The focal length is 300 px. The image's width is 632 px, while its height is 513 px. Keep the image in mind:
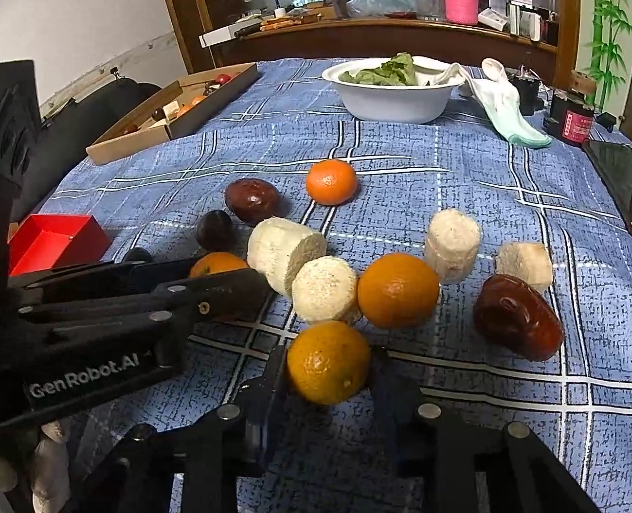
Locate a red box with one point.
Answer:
(58,240)

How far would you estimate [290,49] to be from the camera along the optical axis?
2.449 feet

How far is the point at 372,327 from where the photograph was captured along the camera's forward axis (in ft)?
0.446

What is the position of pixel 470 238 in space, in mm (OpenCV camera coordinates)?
(71, -9, 126)

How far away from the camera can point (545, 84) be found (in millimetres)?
444

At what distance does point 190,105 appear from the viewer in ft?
1.207

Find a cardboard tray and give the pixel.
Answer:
[174, 114]

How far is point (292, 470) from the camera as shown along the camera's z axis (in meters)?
0.097

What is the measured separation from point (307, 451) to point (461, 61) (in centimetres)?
75.9

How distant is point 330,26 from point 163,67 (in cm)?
107.0

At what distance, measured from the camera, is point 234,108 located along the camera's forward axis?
1.305 ft

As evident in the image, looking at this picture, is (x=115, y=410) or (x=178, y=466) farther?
(x=115, y=410)

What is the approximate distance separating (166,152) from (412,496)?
15.24 inches

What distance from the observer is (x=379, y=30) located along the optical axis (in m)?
0.570

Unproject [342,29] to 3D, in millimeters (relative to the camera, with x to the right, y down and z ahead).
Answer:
(61, -594, 615)

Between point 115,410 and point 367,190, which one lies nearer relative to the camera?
point 115,410

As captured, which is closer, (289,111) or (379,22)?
(289,111)

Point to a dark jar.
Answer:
(571,121)

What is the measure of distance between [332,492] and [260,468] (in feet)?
0.160

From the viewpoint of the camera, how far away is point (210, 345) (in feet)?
0.473

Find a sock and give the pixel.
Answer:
(508,99)
